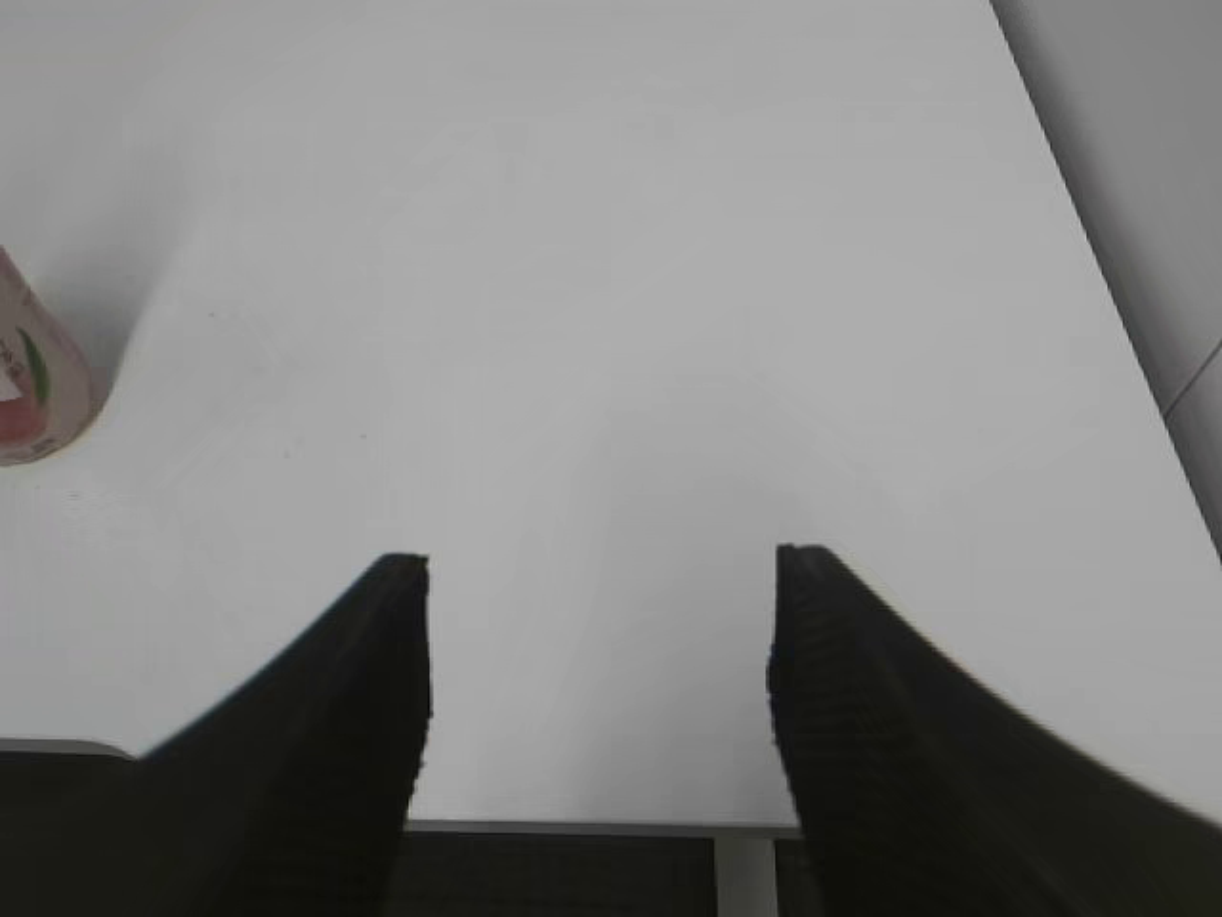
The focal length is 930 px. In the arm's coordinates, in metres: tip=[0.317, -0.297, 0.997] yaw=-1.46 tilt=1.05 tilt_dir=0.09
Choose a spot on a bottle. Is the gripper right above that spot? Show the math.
Bottle: pixel (48, 405)
Going straight down, the gripper lands at: (563, 911)
Error right in the image ≈ -0.218 m
Error up in the image ≈ 0.188 m
Image right, in the arm's axes = (cos(yaw), sin(yaw)) = (cos(-1.46), sin(-1.46)) = (0.111, -0.994)
Image up, in the arm's axes = (-sin(yaw), cos(yaw)) = (0.994, 0.111)
Move = error right × image right + error up × image up = -0.218 × (0.111, -0.994) + 0.188 × (0.994, 0.111) = (0.163, 0.238) m
Target = tip + move = (0.317, -0.297) + (0.163, 0.238) = (0.480, -0.059) m
Length of the move = √(0.163² + 0.238²) = 0.288 m
Lined up (within 0.02 m)? 0.288 ≥ 0.02, so no
